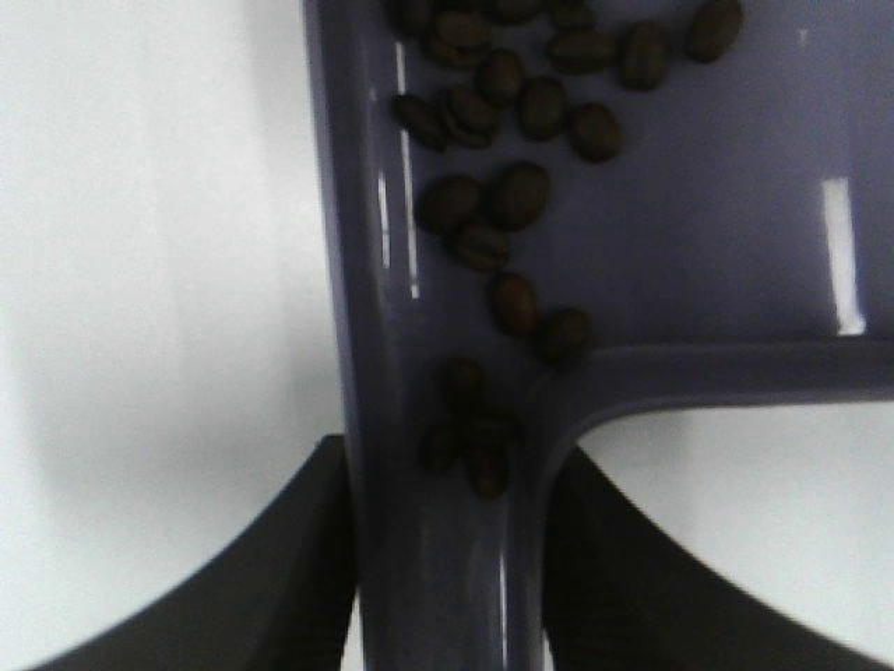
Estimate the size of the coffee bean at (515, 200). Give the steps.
True span ≈ 1.1 cm
Edge pixels: (498, 227), (538, 167)
Span in pixels = sqrt((538 - 498)^2 + (227 - 167)^2) = 72 px
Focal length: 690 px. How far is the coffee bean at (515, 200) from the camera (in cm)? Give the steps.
Depth = focal length * true span / span in pixels = 690 * 1.1 / 72 = 10.5 cm
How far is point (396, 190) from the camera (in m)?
0.111
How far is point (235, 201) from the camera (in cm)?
11.8
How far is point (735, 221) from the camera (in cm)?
11.4
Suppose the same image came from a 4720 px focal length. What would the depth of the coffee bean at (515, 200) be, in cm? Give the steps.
Depth = focal length * true span / span in pixels = 4720 * 1.1 / 72 = 72.1 cm
